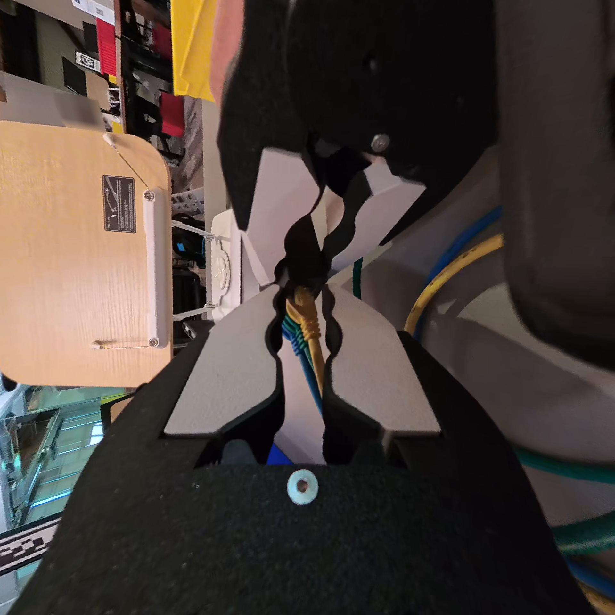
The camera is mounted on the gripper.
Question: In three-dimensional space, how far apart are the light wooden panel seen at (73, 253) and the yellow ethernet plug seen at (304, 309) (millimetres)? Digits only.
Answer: 377

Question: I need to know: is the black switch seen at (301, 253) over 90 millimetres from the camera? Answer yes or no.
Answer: Yes.

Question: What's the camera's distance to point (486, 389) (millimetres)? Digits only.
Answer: 146

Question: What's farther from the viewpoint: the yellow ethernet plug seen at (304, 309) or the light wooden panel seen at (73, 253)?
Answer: light wooden panel

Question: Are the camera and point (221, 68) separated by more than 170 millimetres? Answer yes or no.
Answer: No.

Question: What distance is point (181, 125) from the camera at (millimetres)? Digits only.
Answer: 3645

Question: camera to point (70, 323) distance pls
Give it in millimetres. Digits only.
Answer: 359

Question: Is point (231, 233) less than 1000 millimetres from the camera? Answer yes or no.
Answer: Yes.

